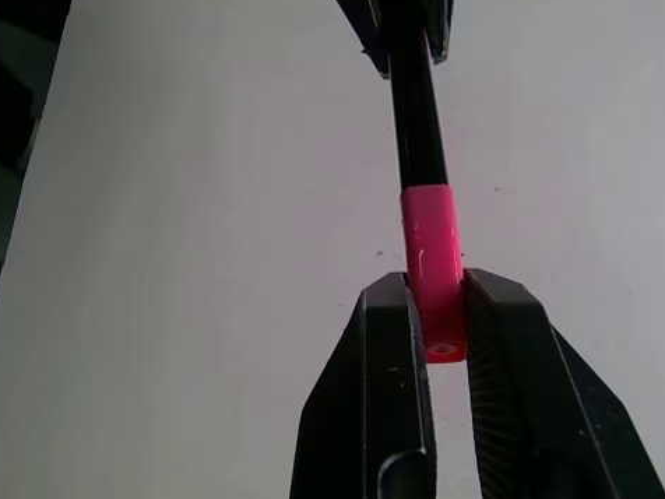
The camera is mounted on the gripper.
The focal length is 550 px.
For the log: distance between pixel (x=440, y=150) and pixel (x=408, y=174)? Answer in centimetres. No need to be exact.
roughly 1 centimetre
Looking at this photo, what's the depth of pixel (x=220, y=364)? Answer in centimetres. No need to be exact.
roughly 19 centimetres
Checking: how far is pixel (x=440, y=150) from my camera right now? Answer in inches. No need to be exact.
roughly 4 inches
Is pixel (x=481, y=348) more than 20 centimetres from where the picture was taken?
nope
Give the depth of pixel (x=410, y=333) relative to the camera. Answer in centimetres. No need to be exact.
roughly 7 centimetres
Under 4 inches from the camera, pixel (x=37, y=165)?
nope
